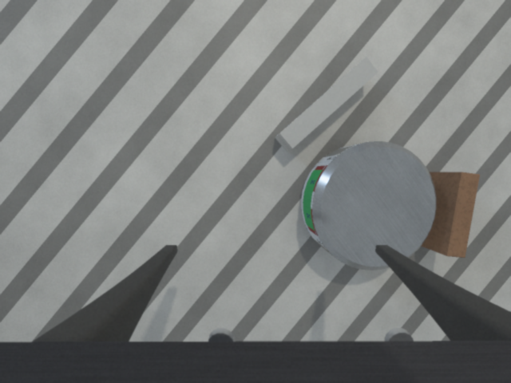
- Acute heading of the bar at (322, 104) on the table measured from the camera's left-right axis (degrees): 41
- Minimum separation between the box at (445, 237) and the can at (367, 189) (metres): 0.013
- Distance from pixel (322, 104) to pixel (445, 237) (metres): 0.124
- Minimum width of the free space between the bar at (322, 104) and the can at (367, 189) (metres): 0.021
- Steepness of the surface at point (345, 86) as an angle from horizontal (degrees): 0
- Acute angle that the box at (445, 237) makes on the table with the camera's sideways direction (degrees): 83
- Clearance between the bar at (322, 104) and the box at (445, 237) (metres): 0.085
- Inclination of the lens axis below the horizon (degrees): 83
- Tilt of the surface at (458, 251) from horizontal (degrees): 1
